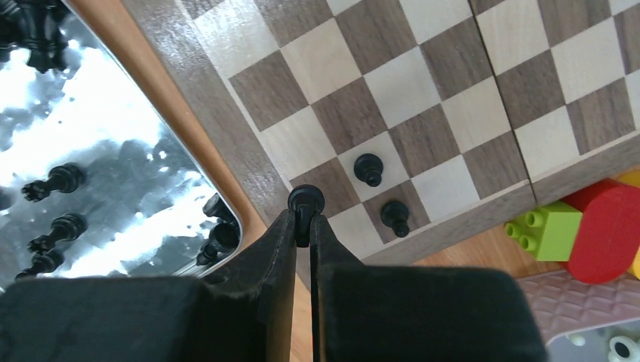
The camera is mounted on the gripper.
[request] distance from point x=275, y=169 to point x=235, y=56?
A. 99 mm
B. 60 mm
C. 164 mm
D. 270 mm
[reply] B
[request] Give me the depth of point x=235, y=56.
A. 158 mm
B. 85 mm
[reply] A
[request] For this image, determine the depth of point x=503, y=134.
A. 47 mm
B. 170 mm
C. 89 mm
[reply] B
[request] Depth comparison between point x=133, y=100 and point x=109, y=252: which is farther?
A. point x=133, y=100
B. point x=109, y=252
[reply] B
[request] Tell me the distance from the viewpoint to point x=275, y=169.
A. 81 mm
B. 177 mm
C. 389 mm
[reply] B
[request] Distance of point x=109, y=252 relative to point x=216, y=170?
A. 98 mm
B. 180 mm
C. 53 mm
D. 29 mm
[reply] A
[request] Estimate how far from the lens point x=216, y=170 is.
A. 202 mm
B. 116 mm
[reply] A
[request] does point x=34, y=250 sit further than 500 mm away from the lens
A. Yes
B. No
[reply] B
